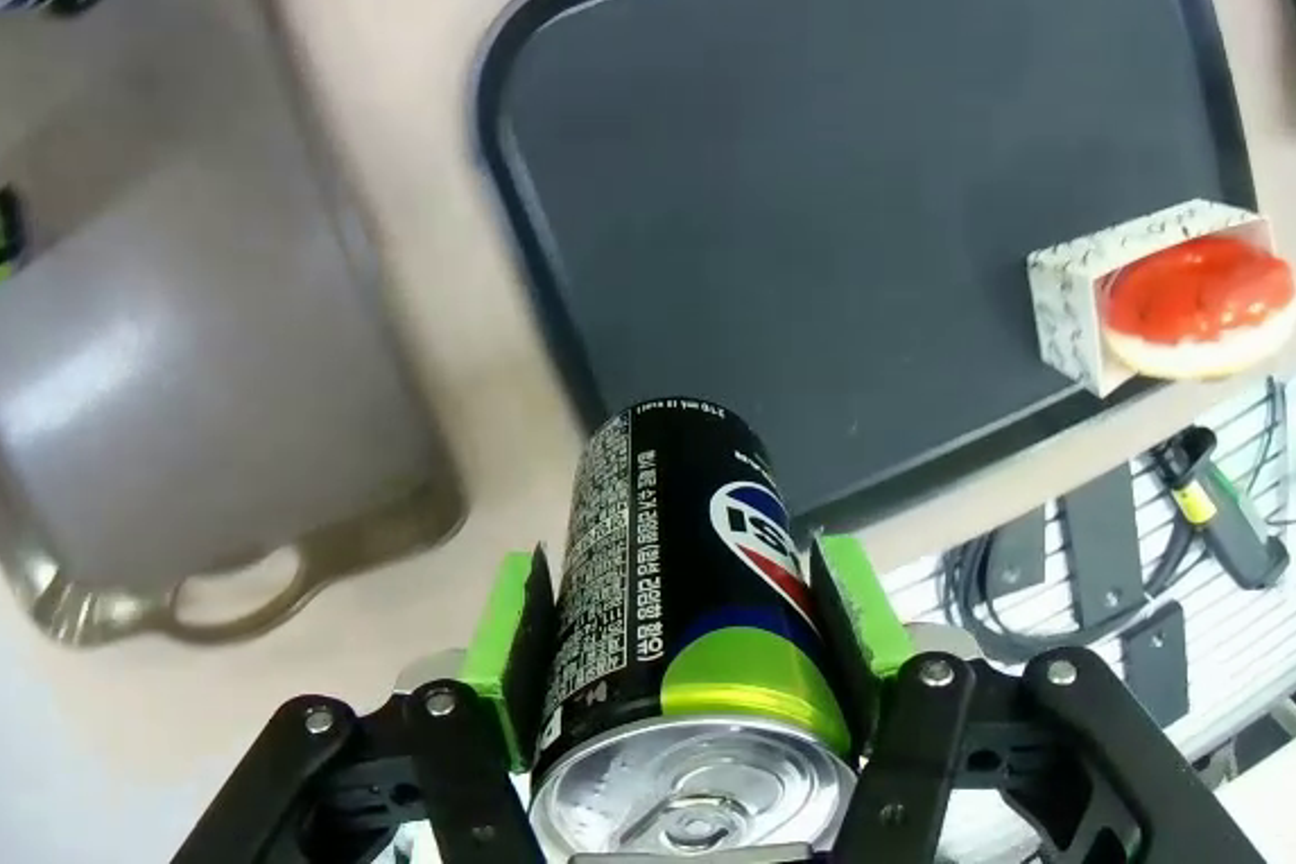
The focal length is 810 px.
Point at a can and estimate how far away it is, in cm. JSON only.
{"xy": [695, 729], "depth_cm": 9.2}
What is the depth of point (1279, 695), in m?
0.69
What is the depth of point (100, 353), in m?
0.32
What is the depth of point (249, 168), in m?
0.30
